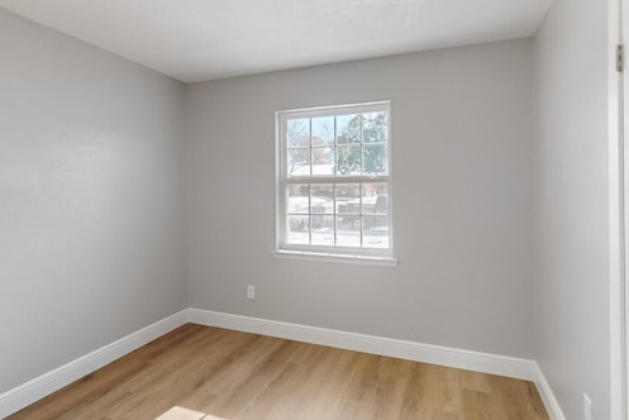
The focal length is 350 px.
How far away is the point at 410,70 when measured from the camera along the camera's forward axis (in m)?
2.71

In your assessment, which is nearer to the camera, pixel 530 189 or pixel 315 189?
pixel 530 189

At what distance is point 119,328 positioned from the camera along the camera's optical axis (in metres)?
2.87

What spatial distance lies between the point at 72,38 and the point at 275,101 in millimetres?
1588

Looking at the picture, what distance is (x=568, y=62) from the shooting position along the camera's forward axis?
1711 mm

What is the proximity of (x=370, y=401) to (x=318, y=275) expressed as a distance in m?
1.08

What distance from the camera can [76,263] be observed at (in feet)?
8.20

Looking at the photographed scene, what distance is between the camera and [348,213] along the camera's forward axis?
308 cm

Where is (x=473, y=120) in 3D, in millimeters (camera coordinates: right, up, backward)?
(1187, 672, -2581)

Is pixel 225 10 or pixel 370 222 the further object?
pixel 370 222

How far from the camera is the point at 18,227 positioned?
2.13 meters

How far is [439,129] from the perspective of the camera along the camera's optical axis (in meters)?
2.67

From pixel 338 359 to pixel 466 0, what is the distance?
266 centimetres

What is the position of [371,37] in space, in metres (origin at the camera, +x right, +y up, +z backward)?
(0.41, 1.24, -2.42)

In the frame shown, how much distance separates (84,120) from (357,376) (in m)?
2.74

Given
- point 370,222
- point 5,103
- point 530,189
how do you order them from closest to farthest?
point 5,103 → point 530,189 → point 370,222

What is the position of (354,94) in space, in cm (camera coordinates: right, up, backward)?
(34, 98, -288)

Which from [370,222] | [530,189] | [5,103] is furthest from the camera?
[370,222]

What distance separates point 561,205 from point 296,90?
2.17 meters

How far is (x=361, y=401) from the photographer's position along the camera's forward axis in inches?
91.3

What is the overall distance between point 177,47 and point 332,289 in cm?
233

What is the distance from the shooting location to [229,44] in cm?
254

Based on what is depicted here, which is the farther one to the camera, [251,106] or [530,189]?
[251,106]
